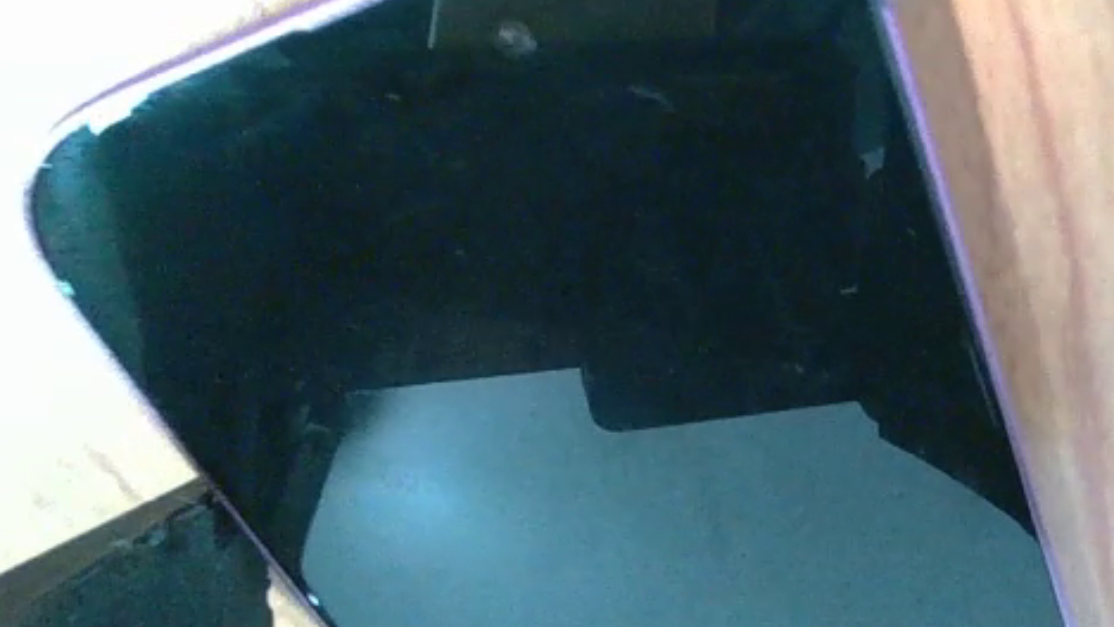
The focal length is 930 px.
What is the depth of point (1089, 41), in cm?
8.8
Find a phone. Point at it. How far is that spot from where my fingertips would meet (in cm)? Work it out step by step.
Where the fingertips would meet: pixel (711, 518), depth ≈ 9.6 cm
Phone: pixel (533, 271), depth ≈ 8.6 cm
Forward = object depth - fingertip depth = 8.6 - 9.6 = -1.0 cm
Right of the fingertips ≈ -1.7 cm
Down from the fingertips ≈ -2.6 cm
Total distance = √(forward² + right² + down²) = √((-1.0)² + (-1.7)² + (-2.6)²) = 3.3 cm
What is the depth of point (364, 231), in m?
0.083
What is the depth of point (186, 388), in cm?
8.6
